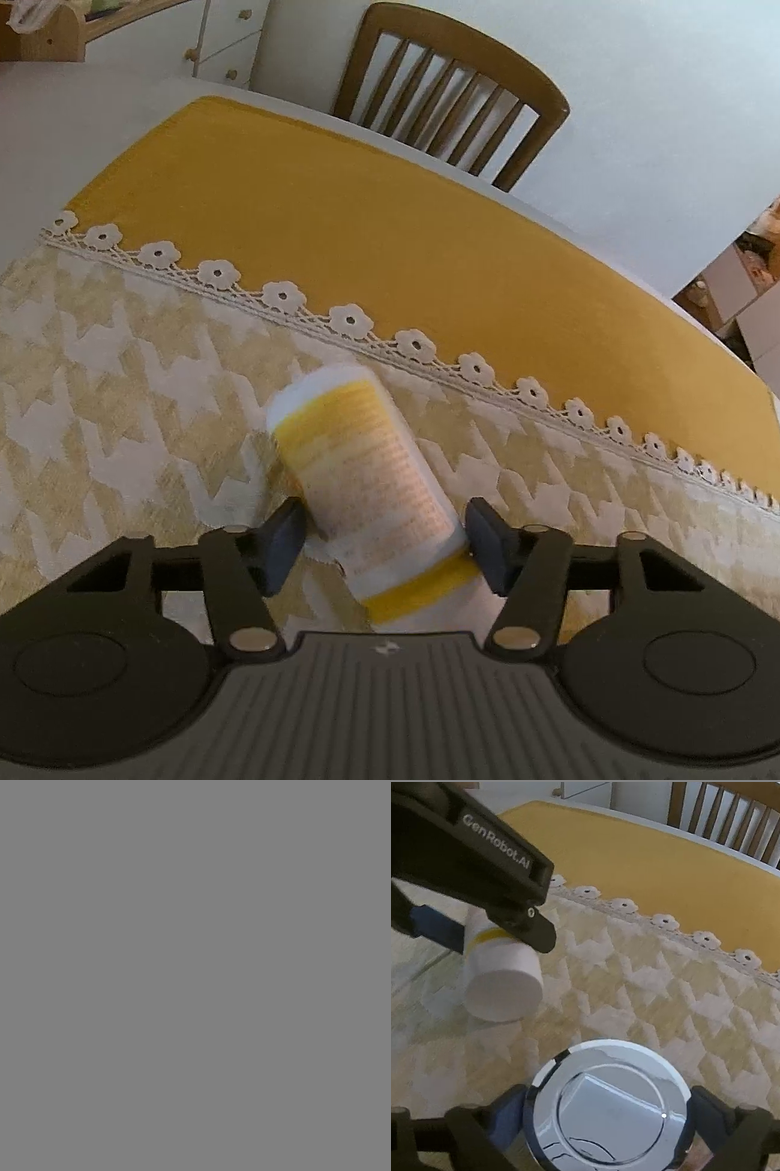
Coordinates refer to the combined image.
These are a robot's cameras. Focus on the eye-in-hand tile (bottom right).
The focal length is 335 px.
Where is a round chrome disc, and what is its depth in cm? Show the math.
Pixel: (609, 1110)
Opposite edges: (523, 1111), (689, 1111)
Size in the image = 689 - 523 = 166 px
Physical size: about 6.2 cm
Distance = focal length * physical size / size in the image = 335 * 6.2 / 166 = 12.5 cm
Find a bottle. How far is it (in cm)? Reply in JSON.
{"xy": [504, 980], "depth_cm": 16.1}
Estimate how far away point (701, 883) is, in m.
0.292
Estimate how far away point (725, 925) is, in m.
0.257
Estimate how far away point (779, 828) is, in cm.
68.8
